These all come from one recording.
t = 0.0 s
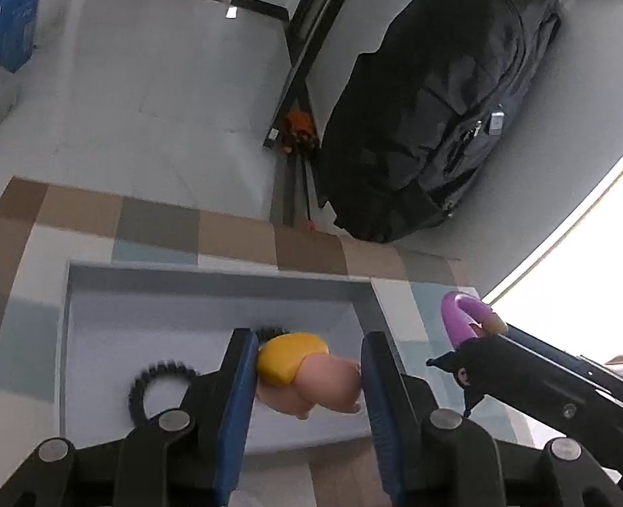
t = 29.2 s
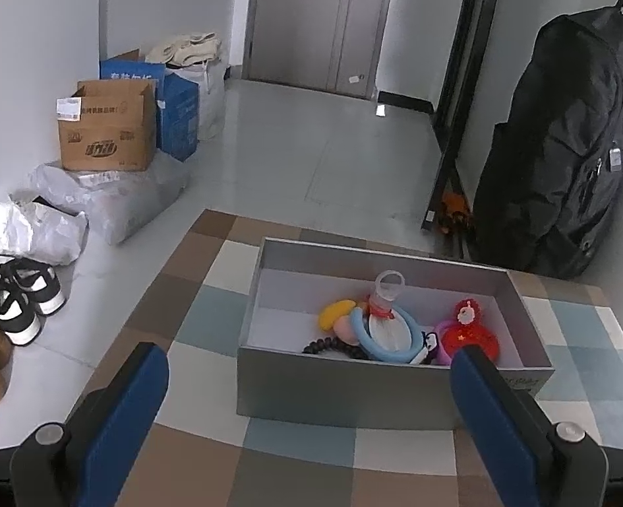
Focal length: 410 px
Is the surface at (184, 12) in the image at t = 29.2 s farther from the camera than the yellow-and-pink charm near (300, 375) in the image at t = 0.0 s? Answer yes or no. yes
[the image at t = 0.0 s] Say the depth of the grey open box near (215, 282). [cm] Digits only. 21.7
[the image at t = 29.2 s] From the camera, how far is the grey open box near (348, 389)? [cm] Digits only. 20.3
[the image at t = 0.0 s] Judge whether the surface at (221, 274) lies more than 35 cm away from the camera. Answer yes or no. no
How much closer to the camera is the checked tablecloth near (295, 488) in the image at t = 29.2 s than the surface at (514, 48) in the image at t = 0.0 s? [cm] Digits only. 18.5
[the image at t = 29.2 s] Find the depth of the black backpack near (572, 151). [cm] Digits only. 44.2
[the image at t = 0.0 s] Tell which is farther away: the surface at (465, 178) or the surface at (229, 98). surface at (229, 98)
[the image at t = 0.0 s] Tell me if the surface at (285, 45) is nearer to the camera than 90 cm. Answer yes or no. no
